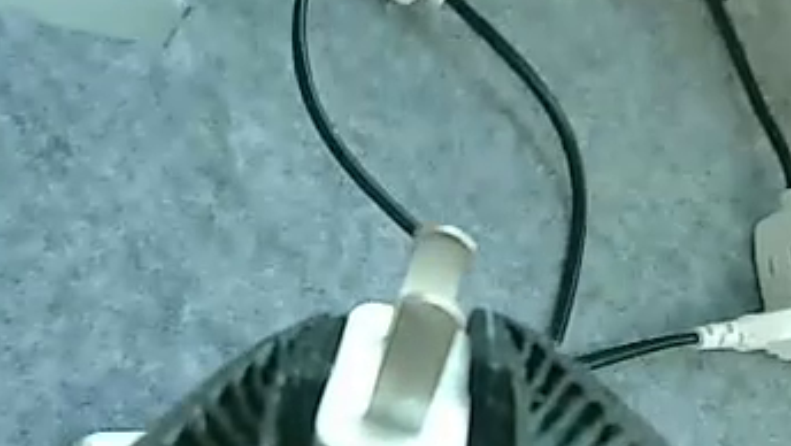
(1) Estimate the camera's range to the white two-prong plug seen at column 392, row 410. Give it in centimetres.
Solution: 10.9 centimetres
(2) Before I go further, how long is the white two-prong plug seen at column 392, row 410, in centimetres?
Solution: 2.3 centimetres
